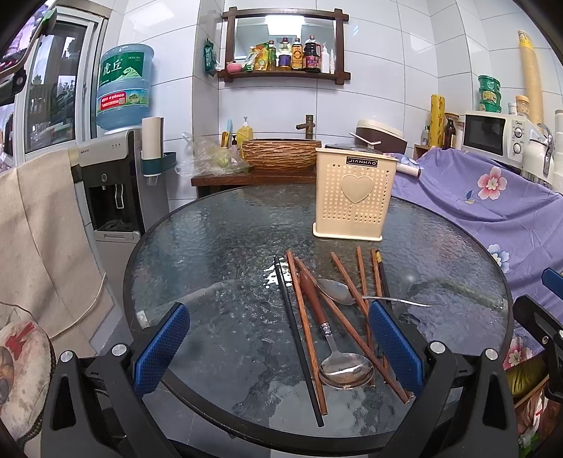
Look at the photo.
### Less than 9.4 centimetres from the camera: is that where the wooden-handled metal spoon near (x=338, y=353) is?
No.

### What is the depth value of pixel (x=246, y=63) in cm?
99.2

### what depth is the plain metal spoon near (x=338, y=292) at
Give it in cm.
24.7

### How much greater is the camera distance to the upright utensil holder near (x=355, y=200) than to the black chopstick near (x=299, y=342) in cm?
17.2

